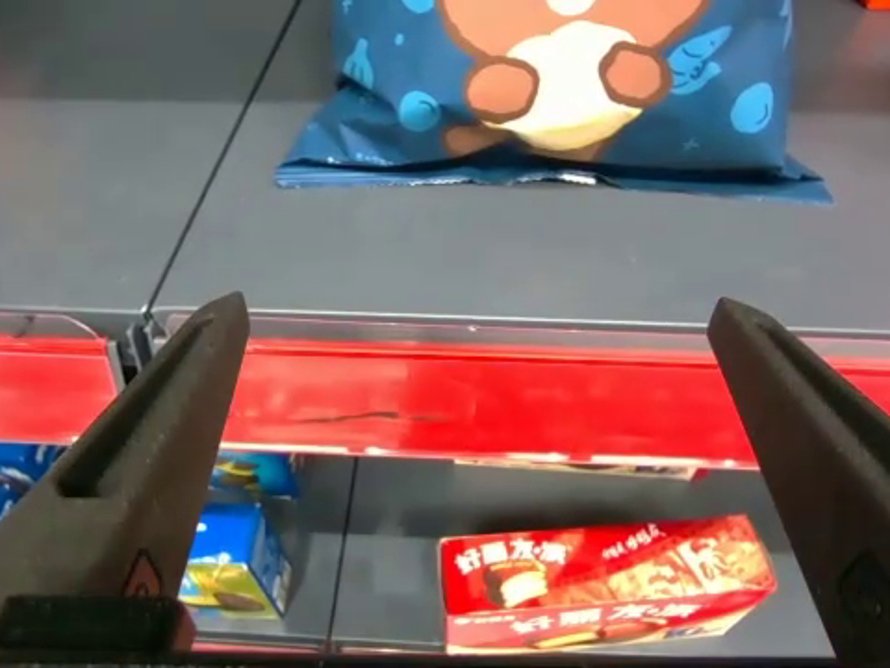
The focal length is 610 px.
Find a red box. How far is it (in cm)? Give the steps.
Position in the image: (642, 583)
Edges: (444, 598), (771, 573)
Size in the image = √((771 − 444)² + (598 − 573)²) = 328 px
Actual size ≈ 24.6 cm
Distance from the camera = focal length × actual size / size in the image = 610 × 24.6 / 328 = 45.8 cm
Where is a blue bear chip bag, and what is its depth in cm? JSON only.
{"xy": [622, 93], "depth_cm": 20.4}
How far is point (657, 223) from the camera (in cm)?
23.0
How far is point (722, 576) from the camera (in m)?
0.45
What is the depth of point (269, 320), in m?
0.20
